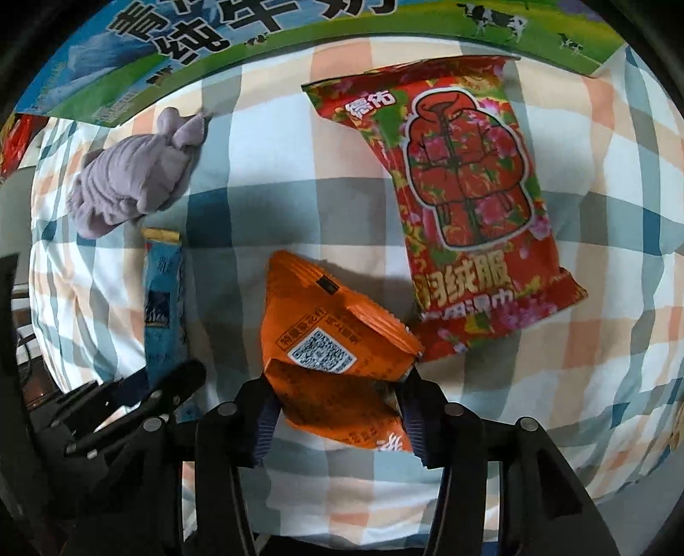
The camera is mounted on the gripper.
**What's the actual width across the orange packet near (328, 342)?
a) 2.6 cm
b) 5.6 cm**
b

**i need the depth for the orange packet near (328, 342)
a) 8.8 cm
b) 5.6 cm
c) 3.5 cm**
a

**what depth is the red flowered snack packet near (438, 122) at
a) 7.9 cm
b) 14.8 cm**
a

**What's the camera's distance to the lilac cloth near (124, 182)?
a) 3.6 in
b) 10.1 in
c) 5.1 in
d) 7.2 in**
a

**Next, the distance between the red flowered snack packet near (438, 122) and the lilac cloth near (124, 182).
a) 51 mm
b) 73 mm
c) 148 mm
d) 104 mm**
c

